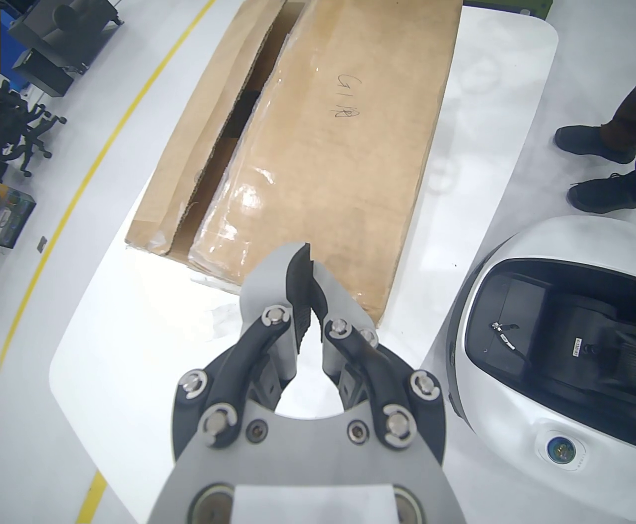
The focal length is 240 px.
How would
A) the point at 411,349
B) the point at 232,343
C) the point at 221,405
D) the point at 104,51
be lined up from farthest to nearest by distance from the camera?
the point at 104,51
the point at 232,343
the point at 411,349
the point at 221,405

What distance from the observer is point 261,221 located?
0.155 meters

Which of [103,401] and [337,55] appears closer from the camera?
[337,55]

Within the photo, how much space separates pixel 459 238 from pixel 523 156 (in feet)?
2.946

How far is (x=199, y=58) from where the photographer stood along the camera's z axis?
1670 mm

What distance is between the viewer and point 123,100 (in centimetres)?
184.7

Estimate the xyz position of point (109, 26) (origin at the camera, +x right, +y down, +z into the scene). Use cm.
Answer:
(-230.4, -275.5, 239.0)

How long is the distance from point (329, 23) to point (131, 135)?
214.2 cm

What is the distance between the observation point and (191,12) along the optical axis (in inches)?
76.50

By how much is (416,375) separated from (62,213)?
101.23 inches

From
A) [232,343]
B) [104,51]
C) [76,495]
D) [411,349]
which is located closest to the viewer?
[411,349]

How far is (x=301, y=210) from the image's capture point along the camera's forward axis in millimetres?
155

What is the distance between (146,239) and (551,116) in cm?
136.9

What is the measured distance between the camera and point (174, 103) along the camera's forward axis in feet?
5.255

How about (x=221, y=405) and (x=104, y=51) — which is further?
(x=104, y=51)

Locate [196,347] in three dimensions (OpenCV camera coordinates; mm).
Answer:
(-174, 128, 362)

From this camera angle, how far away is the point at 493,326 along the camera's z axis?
1.816 feet

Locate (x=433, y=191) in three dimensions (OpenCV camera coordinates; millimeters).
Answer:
(163, -95, 306)

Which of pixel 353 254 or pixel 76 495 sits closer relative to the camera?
pixel 353 254

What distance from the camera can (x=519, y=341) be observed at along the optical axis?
533 mm

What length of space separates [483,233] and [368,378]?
0.291m

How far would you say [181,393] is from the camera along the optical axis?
7.0cm
